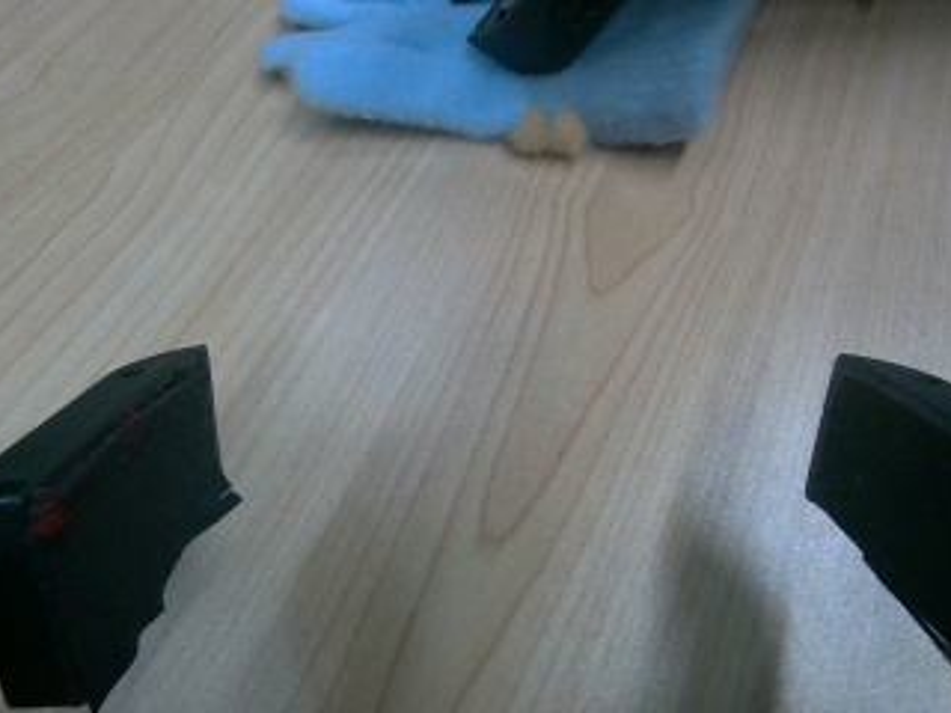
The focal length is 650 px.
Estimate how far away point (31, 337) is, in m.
0.142
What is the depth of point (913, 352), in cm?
12.7
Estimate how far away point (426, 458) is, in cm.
12.2
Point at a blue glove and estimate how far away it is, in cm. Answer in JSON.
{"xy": [387, 66], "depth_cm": 16.9}
